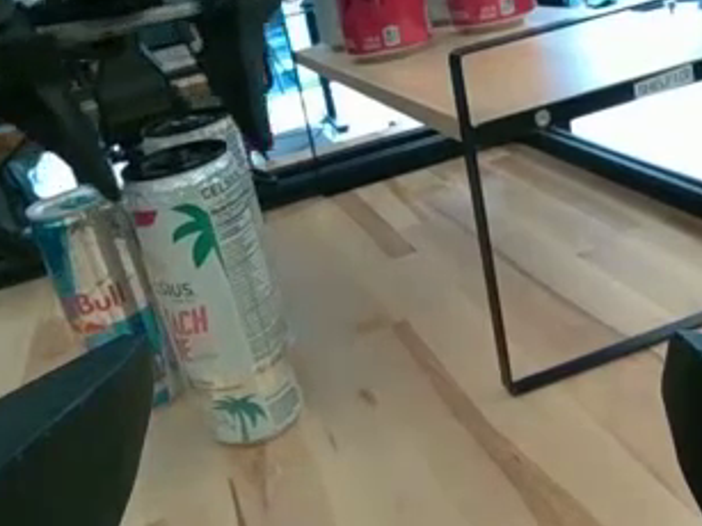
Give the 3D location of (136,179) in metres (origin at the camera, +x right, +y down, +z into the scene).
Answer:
(-0.101, -0.039, 0.342)

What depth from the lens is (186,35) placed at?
1.261ft

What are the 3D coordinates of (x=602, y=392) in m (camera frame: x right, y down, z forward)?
(0.128, 0.066, 0.377)

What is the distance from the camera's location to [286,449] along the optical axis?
39.2 centimetres

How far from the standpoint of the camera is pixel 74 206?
40.0 centimetres

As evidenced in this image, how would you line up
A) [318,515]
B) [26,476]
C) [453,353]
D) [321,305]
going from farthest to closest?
[321,305] > [453,353] > [318,515] > [26,476]

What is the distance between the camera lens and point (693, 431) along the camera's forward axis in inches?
4.31

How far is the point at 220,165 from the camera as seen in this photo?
1.140 feet

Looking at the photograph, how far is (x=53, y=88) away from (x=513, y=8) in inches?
14.37

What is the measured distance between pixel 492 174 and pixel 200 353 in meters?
0.425

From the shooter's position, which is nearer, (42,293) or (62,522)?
(62,522)

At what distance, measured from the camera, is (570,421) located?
362 millimetres

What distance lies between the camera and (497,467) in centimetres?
34.5

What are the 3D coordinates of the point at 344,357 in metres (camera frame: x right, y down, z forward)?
(-0.005, 0.059, 0.464)

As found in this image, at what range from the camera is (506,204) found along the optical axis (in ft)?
2.085

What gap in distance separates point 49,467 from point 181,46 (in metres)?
0.359

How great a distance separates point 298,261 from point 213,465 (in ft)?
0.823

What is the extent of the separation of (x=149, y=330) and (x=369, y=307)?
154mm

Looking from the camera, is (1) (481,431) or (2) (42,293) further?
(2) (42,293)

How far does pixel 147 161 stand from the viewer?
1.164 ft

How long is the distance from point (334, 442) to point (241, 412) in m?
0.052

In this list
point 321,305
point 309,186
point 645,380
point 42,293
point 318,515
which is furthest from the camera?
point 309,186

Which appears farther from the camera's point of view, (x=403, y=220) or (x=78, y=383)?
(x=403, y=220)
